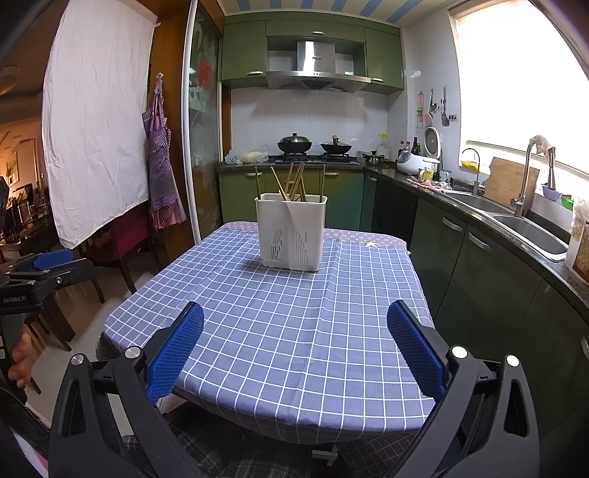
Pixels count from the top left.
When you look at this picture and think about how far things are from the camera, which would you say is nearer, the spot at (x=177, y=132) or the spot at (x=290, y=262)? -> The spot at (x=290, y=262).
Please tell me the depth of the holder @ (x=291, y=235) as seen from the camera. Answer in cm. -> Around 47.3 cm.
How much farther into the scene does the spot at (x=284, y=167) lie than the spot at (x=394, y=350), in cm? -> Around 155.4 cm.
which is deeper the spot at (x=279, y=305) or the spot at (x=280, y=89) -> The spot at (x=280, y=89).
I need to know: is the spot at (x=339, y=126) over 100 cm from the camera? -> Yes.
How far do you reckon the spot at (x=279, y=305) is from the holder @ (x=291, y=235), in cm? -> Around 14.7 cm.
